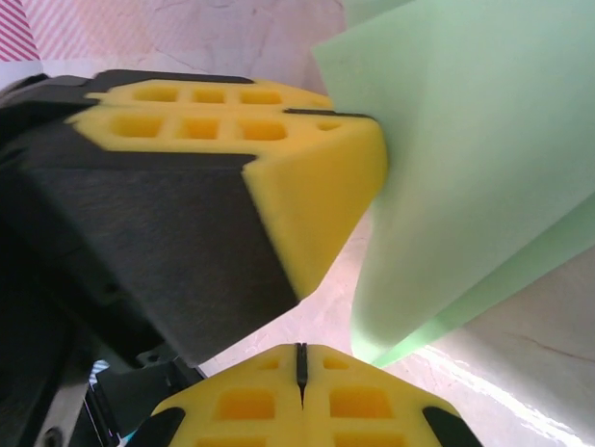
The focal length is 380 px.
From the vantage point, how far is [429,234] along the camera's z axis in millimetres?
88

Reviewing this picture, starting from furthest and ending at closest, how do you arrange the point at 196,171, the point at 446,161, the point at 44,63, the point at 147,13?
the point at 44,63
the point at 147,13
the point at 446,161
the point at 196,171

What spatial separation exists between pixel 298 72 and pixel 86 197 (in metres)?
0.073

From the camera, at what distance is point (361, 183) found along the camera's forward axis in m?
0.084

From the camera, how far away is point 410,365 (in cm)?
11.3

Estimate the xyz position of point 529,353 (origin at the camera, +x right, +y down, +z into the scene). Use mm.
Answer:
(51, 28, 82)

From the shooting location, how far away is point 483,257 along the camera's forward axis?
0.081 m

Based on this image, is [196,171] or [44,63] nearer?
[196,171]

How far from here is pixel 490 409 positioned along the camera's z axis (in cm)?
9.5

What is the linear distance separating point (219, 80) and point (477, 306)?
8.5cm

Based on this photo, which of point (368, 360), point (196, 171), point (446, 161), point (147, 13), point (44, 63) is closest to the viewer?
point (196, 171)

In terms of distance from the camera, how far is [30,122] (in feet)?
0.261

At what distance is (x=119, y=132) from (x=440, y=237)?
0.072m

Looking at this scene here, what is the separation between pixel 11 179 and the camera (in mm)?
62

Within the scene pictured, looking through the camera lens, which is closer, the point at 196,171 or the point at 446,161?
the point at 196,171

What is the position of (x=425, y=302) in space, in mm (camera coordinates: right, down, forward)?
(32, 20, 95)

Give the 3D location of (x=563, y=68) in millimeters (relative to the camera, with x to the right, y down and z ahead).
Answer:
(44, -25, 61)

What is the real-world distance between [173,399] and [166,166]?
0.040 metres

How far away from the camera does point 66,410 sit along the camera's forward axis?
0.272 ft

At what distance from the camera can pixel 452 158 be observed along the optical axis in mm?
80

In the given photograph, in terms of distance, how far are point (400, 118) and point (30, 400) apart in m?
0.096

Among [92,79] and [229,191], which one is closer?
[229,191]
